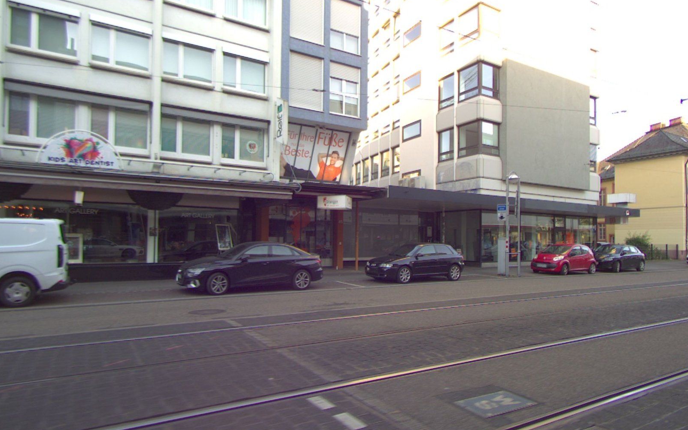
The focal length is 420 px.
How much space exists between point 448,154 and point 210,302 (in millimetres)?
21566

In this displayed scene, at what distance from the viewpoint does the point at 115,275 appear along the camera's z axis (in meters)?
13.8

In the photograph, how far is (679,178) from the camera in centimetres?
3752

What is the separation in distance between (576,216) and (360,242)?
18.5 metres

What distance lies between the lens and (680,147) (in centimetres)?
3697

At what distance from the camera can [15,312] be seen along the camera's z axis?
8.35 m

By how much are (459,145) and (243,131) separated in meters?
13.8

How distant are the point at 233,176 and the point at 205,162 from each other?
1.21 metres

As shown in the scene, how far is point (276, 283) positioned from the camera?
13747 millimetres

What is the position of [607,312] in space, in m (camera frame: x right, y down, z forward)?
(5.03, 1.79, 8.23)

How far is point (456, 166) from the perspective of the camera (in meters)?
25.4

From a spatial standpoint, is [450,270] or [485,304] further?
[450,270]

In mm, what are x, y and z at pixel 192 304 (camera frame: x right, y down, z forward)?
(-3477, 1970, 9531)

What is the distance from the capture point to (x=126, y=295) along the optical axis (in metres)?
10.6

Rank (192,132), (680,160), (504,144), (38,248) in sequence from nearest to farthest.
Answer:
(38,248), (192,132), (504,144), (680,160)

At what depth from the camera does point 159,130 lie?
15.4 m

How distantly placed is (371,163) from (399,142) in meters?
5.40

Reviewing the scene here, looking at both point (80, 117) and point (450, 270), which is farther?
point (450, 270)

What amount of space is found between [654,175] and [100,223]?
44.3 m

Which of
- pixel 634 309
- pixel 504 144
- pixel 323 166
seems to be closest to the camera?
pixel 634 309

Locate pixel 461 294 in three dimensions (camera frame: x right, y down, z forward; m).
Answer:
(2.94, 1.93, 10.66)

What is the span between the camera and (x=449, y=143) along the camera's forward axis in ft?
91.3

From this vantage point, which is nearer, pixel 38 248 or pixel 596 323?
pixel 596 323
